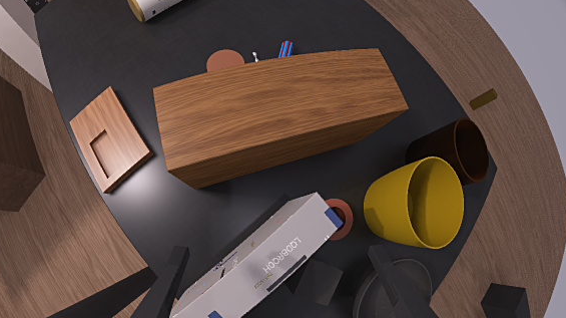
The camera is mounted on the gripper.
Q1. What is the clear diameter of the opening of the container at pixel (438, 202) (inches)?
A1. 4

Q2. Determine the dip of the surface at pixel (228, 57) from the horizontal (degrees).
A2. 0

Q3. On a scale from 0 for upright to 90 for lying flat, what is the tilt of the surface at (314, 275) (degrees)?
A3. 90

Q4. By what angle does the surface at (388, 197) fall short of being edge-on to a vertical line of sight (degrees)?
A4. 2

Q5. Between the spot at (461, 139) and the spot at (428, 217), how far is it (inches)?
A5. 5

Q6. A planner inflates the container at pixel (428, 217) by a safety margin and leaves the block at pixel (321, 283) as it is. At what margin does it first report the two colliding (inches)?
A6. 3

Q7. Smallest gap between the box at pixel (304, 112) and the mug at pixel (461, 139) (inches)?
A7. 4

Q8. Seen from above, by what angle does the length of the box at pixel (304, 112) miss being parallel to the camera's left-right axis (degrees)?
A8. 18

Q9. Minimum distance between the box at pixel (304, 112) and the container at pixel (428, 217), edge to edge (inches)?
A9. 2

